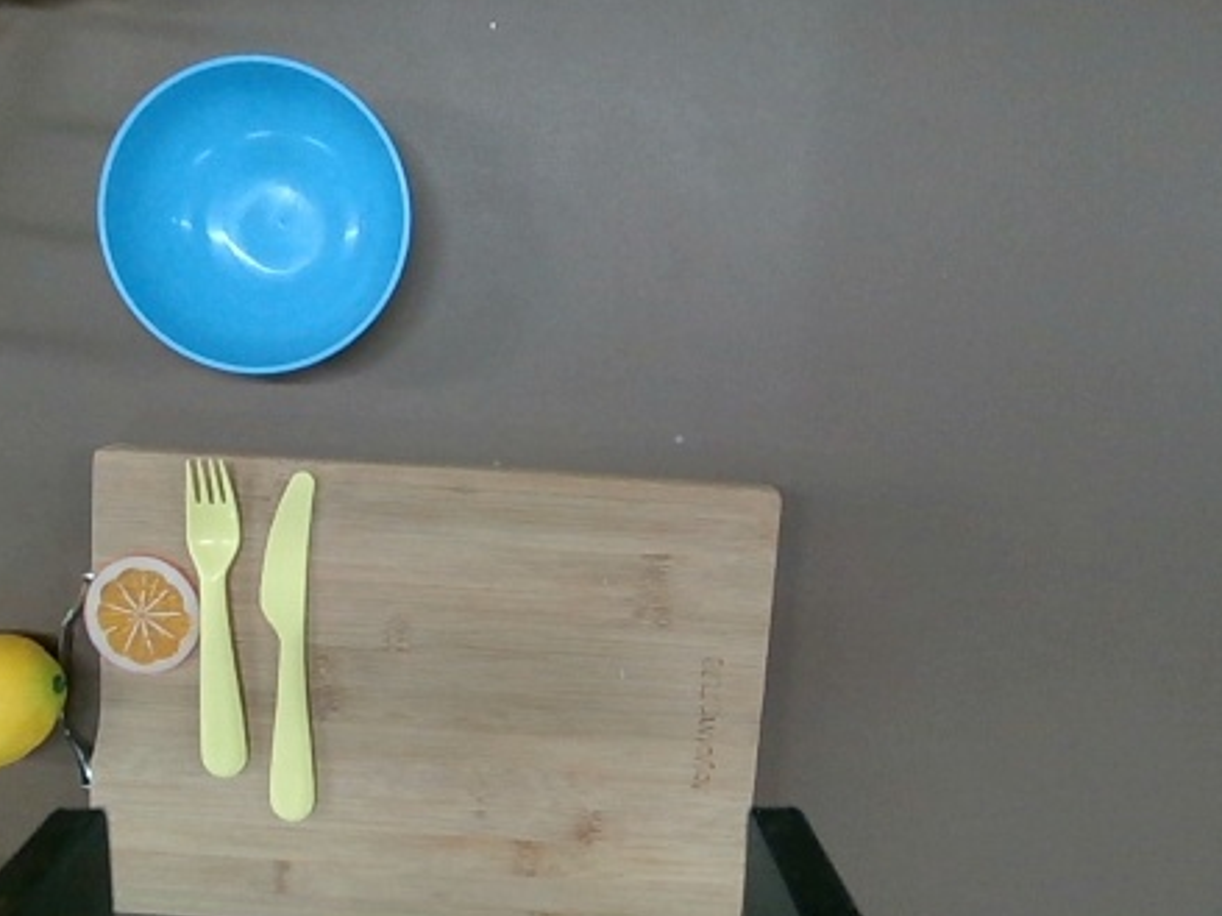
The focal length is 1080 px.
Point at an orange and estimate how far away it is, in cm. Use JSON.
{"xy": [140, 608], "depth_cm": 52.3}
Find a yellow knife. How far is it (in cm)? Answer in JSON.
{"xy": [288, 538], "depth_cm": 51.9}
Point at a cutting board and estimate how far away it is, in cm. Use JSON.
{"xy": [541, 647], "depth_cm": 52.5}
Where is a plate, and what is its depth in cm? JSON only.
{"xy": [251, 182], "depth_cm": 49.9}
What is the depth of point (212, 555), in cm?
51.6
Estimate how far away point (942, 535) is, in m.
0.530
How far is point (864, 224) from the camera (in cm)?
51.3
